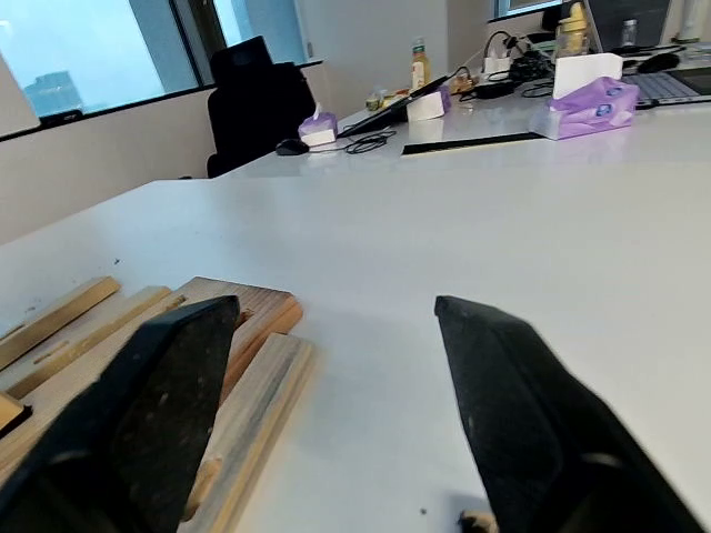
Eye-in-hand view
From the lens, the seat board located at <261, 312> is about 26.9 cm away.
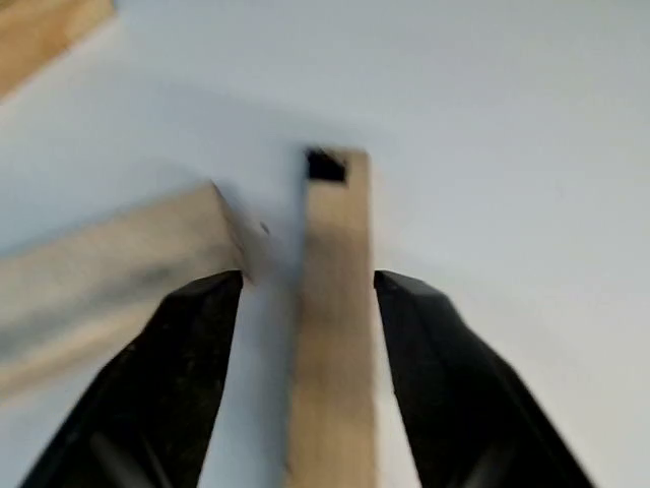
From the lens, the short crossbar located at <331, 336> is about 10.1 cm away.
